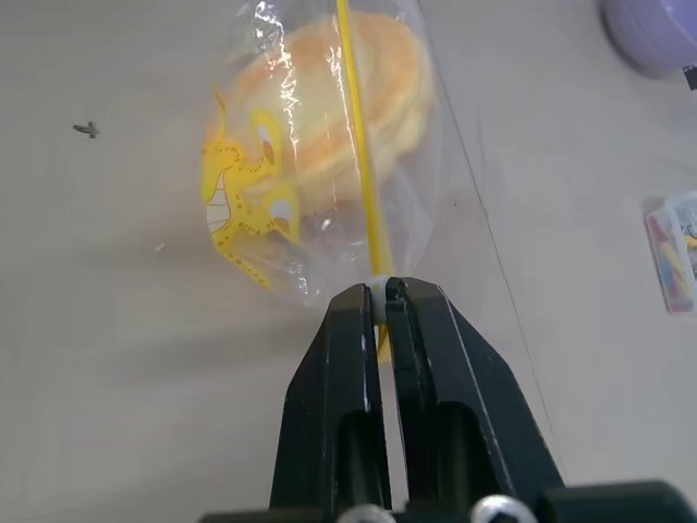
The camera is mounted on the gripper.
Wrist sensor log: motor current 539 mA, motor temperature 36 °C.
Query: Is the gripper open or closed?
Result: Nearly closed, pinching a yellow strip
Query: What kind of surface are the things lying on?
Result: They are on a plain, light grey surface with a thin dark line running across it.
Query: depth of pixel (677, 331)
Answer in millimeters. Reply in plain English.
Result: The depth is 337 millimetres.
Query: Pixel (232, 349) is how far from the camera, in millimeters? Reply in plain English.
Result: The camera is 171 millimetres from pixel (232, 349).
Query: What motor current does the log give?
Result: 539 mA
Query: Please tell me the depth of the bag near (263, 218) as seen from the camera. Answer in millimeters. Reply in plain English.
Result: About 149 millimetres from the camera.
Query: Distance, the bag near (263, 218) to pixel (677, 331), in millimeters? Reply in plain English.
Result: It's about 352 millimetres.
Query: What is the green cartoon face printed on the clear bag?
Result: The cartoon face on the clear bag is yellow, not green, and it looks like a spotted animal.
